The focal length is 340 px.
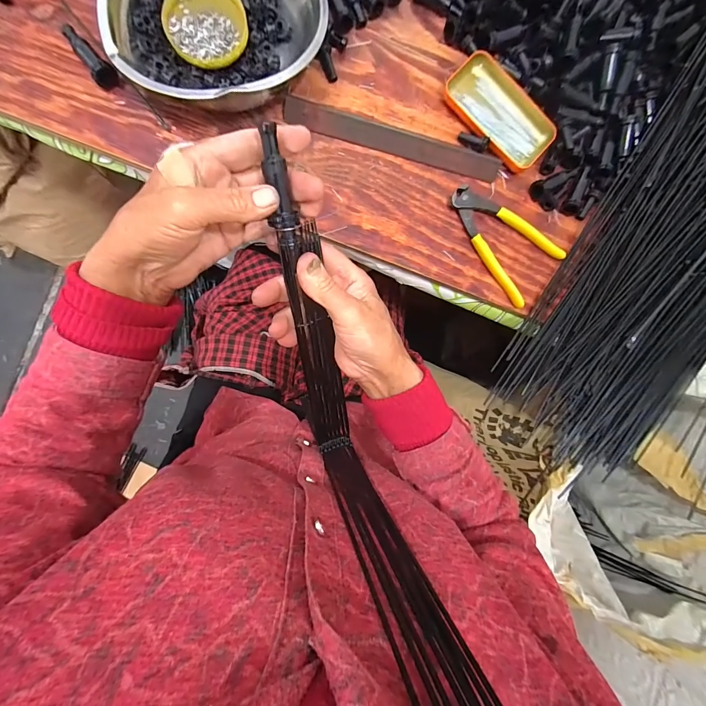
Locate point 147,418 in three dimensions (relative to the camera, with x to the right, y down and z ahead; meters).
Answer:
(-0.651, 0.207, 1.092)

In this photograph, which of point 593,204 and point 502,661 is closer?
point 502,661

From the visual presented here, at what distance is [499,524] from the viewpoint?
0.31m

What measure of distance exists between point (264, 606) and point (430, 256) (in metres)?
0.39

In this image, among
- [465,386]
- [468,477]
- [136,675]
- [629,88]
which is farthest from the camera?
[465,386]

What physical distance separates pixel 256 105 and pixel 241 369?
34.7 cm

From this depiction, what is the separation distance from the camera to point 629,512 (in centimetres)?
62.3

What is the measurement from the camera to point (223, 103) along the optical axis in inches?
15.46

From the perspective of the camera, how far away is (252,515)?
20.7 centimetres

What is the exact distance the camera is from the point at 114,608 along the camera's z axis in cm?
15.1

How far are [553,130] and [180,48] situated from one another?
448mm

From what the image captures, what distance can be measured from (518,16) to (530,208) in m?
0.23

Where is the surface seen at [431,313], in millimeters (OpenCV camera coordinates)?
(285, -144, 1256)

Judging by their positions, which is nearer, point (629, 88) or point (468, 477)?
point (468, 477)

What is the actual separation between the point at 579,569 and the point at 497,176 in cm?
59.6

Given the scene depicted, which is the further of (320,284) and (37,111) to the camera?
(37,111)

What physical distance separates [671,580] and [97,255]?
85.7cm

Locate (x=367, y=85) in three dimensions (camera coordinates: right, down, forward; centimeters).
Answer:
(1.8, -33.2, 42.8)

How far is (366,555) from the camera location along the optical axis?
8.55 inches

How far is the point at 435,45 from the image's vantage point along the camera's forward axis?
0.44 metres

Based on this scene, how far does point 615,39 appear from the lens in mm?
419

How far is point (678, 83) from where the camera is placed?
463 millimetres

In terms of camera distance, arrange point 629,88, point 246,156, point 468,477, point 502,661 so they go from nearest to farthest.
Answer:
1. point 502,661
2. point 246,156
3. point 468,477
4. point 629,88
